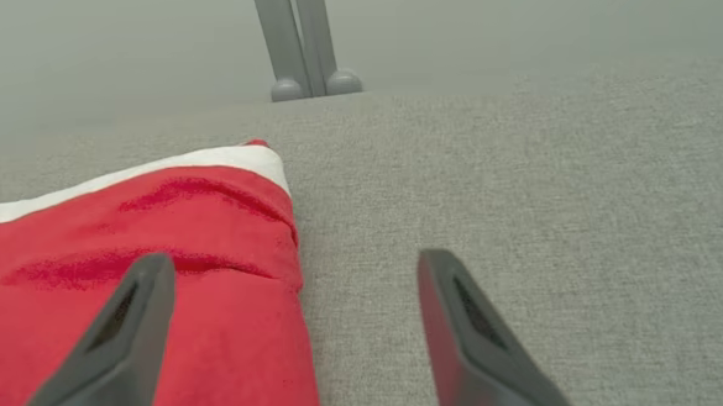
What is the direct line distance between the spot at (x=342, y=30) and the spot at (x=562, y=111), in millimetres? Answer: They're about 383 millimetres apart.
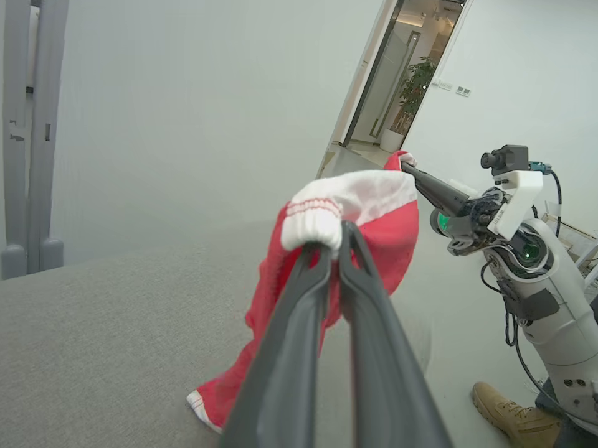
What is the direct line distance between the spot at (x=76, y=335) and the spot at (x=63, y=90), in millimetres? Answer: They're about 475 millimetres apart.
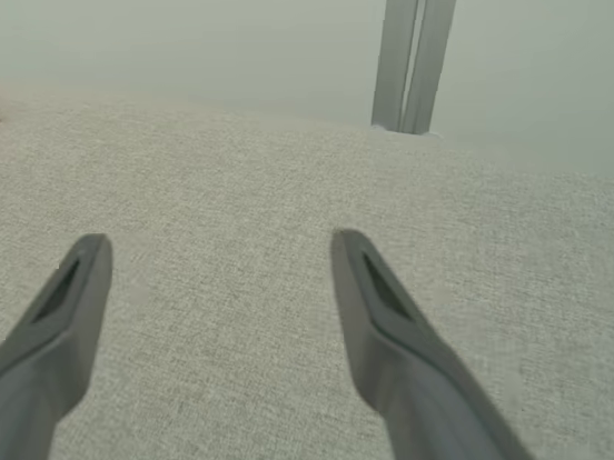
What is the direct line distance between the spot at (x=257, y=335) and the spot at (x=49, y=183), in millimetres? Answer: They're about 188 millimetres apart.
